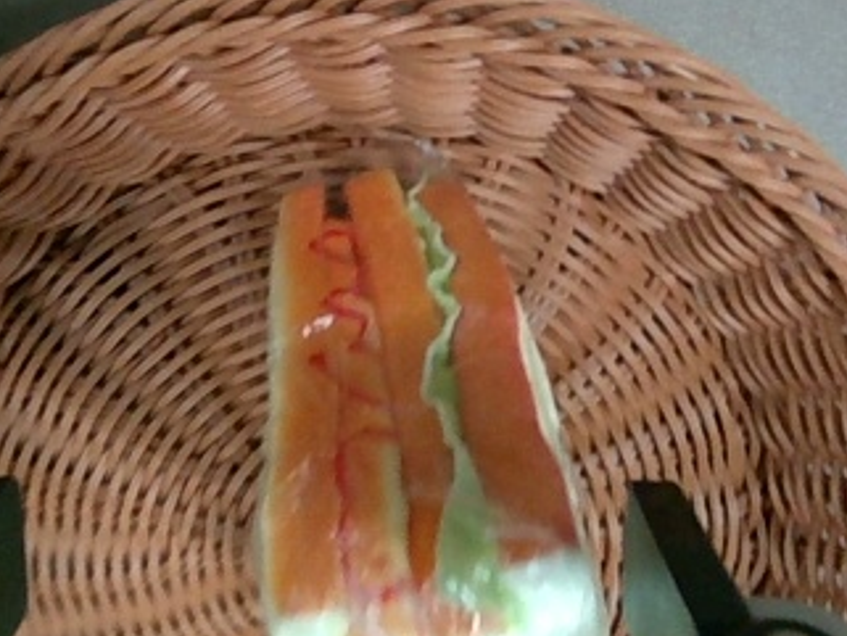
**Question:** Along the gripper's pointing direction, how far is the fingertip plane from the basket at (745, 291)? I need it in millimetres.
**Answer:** approximately 88 mm

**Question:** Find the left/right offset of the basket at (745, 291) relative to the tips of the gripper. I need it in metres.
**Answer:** right 0.095 m

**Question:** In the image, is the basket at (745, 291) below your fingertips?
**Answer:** no

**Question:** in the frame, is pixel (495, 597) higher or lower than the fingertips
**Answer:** lower

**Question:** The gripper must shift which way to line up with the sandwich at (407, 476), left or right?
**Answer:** right

